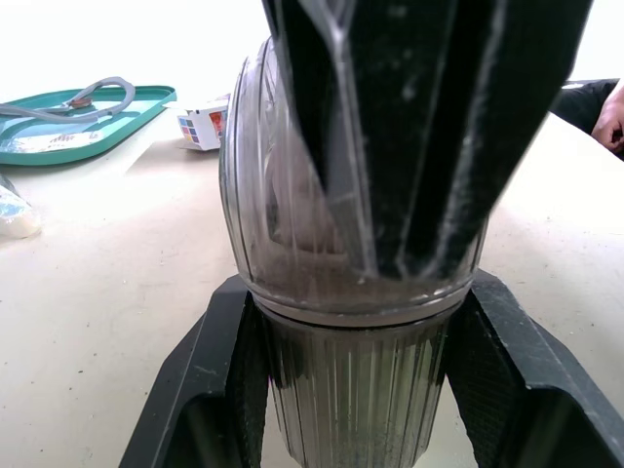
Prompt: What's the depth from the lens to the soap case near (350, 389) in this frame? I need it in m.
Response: Approx. 0.071 meters.

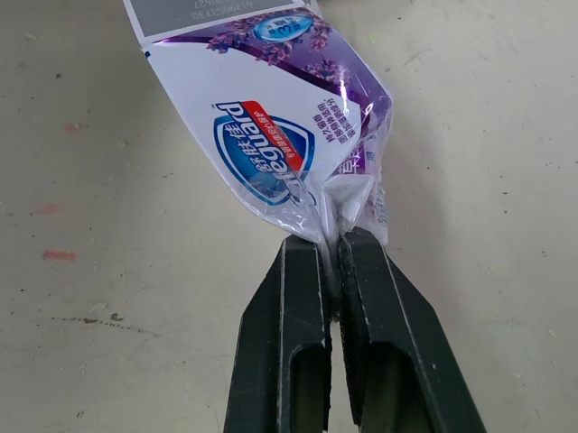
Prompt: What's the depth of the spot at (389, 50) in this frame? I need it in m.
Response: Approx. 0.172 meters.

